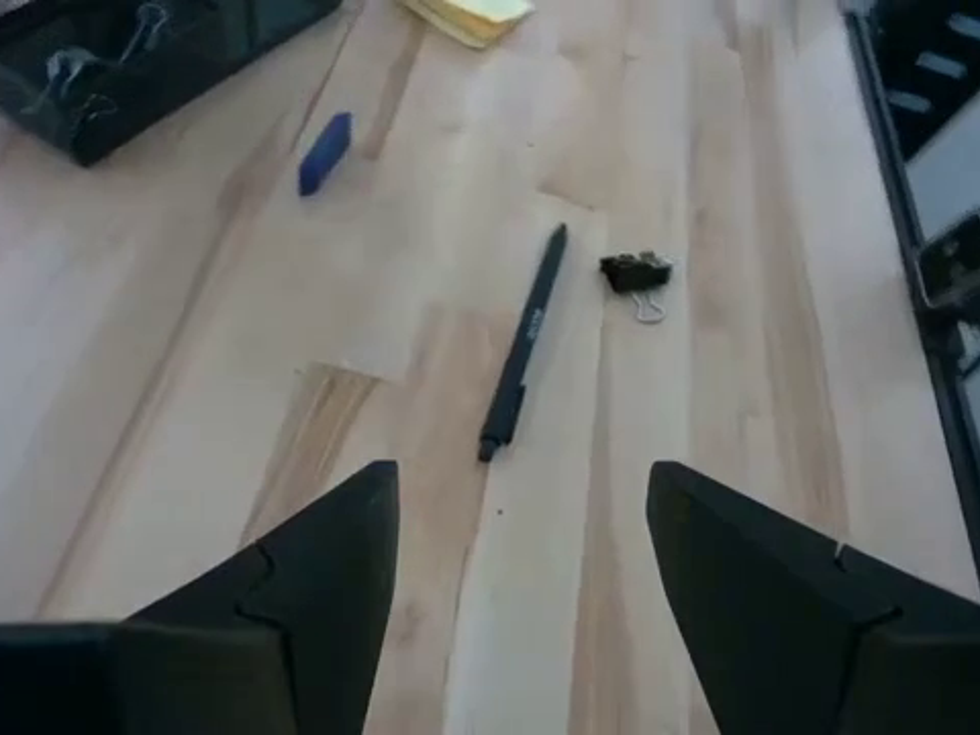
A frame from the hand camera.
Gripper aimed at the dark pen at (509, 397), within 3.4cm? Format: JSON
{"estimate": false}
